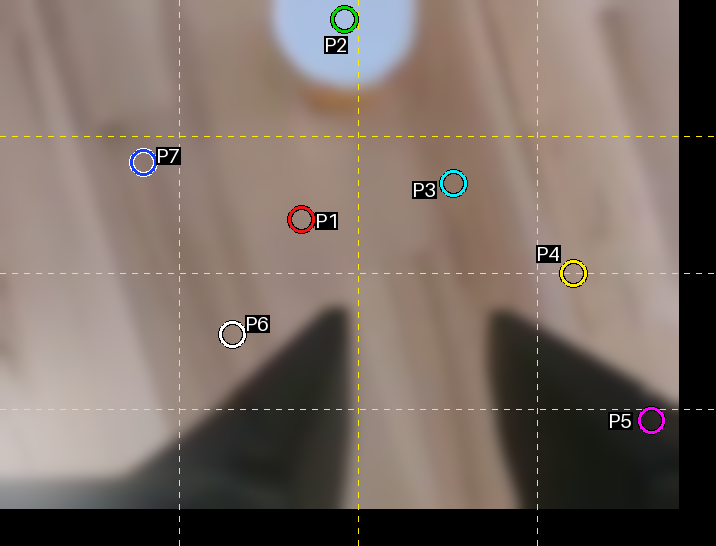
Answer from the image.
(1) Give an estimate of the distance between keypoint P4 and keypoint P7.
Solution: That's roughly 18.4 centimetres.
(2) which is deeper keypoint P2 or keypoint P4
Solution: The more distant is keypoint P4.
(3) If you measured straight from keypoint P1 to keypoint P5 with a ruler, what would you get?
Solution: Approximately 21.5 centimetres.
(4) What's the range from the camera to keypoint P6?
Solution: Roughly 27.8 centimetres from the viewpoint.
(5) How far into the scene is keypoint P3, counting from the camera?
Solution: Approximately 27.6 centimetres.
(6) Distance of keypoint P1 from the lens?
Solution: I'd estimate 27.6 centimetres.
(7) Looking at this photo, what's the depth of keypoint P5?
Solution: The camera is 6.9 centimetres from keypoint P5.
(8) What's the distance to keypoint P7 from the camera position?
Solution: Its depth is about 27.4 centimetres.
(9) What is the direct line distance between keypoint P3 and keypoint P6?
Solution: Estimated: 11.1 centimetres.
